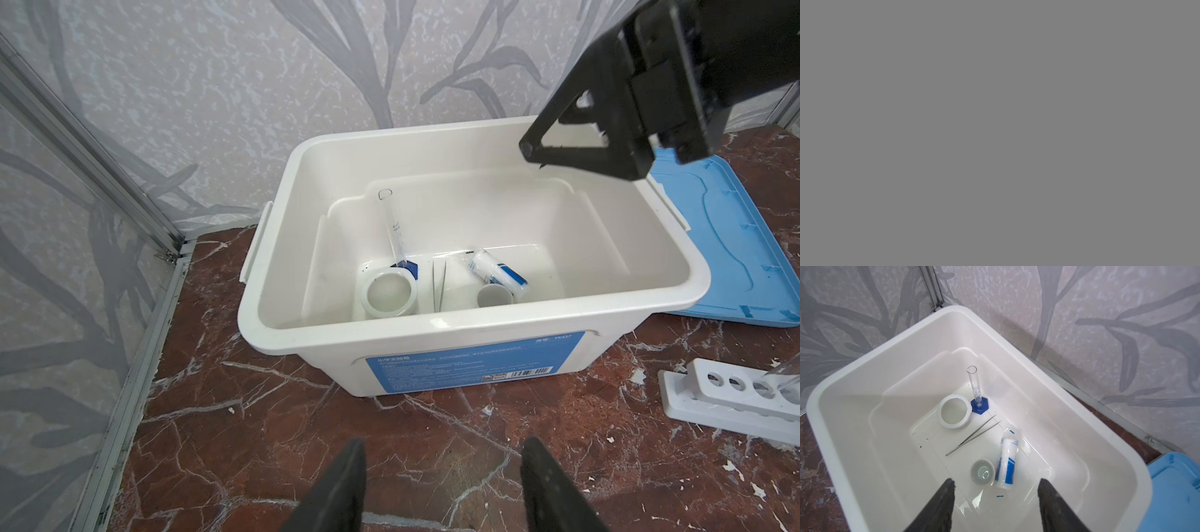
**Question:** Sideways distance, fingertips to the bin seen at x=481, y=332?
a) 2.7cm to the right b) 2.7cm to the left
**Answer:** a) 2.7cm to the right

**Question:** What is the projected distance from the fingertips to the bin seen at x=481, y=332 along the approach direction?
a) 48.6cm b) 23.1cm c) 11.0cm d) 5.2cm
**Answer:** c) 11.0cm

